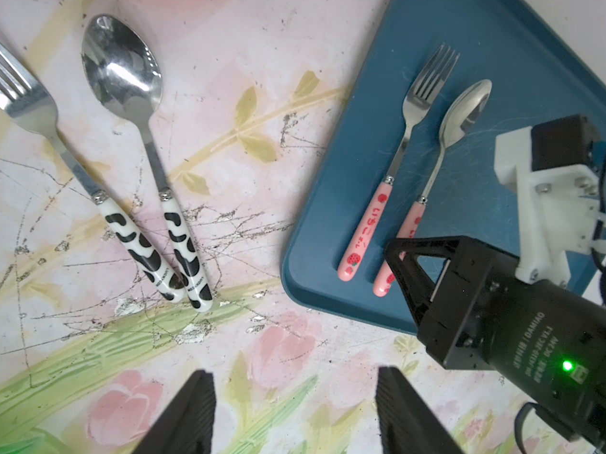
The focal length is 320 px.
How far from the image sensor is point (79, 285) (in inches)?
8.41

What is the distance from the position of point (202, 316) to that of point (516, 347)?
20.6 centimetres

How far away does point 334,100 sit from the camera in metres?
0.229

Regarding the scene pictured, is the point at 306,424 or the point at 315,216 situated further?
the point at 306,424

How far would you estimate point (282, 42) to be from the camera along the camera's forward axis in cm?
20.4

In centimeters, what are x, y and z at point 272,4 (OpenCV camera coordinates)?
(-1.9, -13.2, 19.5)

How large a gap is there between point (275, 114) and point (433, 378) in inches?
12.72

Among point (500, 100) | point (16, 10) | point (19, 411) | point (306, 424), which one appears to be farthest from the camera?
point (306, 424)

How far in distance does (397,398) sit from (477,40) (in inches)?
10.44

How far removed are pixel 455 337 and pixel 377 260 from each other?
10.2cm

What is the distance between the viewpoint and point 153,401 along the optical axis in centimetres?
26.3

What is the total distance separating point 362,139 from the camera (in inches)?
9.53

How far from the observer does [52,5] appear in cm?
16.0

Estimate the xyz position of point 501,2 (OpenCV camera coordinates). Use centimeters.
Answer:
(15.2, -16.2, 24.0)

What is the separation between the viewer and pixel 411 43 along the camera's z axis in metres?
0.230

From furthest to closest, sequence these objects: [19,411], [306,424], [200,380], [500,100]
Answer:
[306,424], [500,100], [19,411], [200,380]

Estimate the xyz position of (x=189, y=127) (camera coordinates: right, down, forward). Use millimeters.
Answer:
(-73, -61, 203)

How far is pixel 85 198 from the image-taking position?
7.76 inches

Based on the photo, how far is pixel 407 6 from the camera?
22.1cm

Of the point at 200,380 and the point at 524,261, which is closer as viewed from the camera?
the point at 200,380

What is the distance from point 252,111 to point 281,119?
20mm

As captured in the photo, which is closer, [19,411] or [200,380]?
[200,380]

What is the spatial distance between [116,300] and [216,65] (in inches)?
6.47
